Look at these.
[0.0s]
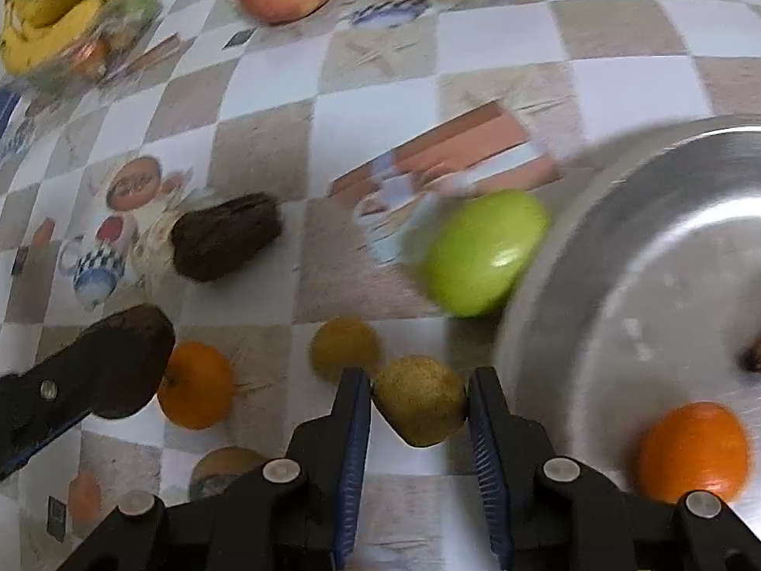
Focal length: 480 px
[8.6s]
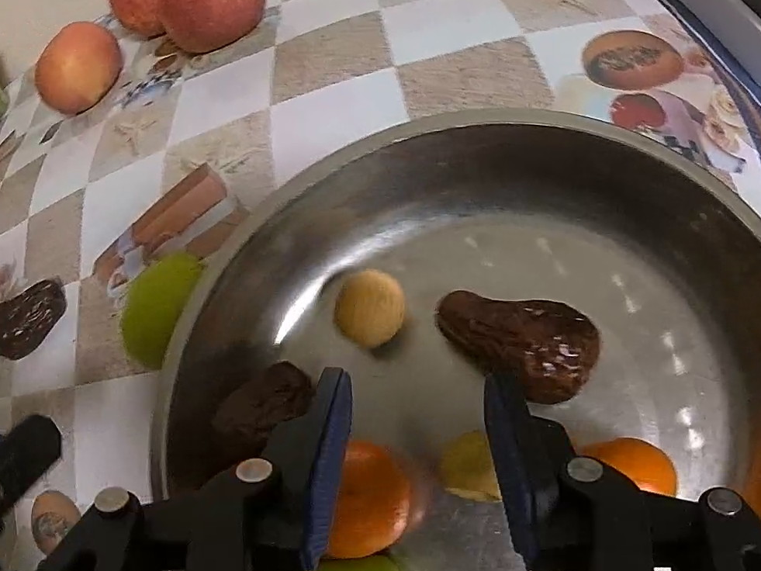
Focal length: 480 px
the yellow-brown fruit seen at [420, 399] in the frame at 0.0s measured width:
0.023 metres
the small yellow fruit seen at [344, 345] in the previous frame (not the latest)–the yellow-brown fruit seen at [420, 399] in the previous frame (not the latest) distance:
0.058 metres
